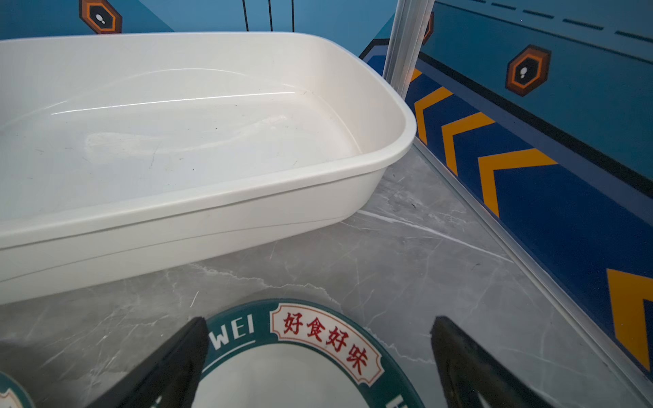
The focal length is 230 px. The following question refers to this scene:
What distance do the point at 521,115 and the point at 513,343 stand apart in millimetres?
231

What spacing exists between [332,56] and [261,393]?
360 millimetres

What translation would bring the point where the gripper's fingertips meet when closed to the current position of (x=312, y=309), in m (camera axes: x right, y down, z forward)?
(-0.004, 0.024, 0.070)

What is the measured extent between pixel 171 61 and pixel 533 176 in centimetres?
49.5

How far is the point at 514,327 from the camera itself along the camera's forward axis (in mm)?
173

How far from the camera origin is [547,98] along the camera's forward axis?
0.785 ft

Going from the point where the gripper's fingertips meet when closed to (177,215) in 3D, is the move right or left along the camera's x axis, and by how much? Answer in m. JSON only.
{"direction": "left", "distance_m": 0.077}

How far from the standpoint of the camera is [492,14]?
0.912ft

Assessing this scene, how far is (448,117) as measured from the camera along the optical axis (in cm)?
36.2

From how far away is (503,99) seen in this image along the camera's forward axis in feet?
0.921

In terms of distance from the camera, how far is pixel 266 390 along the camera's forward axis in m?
0.142

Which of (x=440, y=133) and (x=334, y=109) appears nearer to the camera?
(x=334, y=109)

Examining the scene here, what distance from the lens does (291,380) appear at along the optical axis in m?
0.146

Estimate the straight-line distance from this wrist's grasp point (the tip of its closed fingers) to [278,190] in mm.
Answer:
73

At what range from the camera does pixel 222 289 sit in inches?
7.27

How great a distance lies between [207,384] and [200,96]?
36.4 centimetres

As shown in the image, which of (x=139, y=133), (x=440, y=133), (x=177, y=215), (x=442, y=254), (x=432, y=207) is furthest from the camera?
(x=440, y=133)

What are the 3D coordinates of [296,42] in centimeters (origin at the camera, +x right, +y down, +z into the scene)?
(-3.4, -22.3, 35.2)

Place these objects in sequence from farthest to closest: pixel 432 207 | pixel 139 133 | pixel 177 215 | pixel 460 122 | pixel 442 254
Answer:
pixel 460 122 → pixel 139 133 → pixel 432 207 → pixel 442 254 → pixel 177 215

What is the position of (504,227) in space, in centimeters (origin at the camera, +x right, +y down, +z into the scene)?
(24.4, 3.7, 30.0)

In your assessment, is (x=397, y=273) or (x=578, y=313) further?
(x=578, y=313)

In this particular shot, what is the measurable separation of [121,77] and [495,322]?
51.1 cm

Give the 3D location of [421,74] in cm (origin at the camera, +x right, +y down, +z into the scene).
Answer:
(18.1, -20.3, 40.5)

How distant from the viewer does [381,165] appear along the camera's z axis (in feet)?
0.514

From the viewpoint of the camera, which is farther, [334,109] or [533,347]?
[334,109]

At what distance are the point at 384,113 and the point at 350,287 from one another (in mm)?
162

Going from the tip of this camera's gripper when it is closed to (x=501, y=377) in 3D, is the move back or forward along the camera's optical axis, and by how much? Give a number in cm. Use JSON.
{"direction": "back", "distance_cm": 3.2}
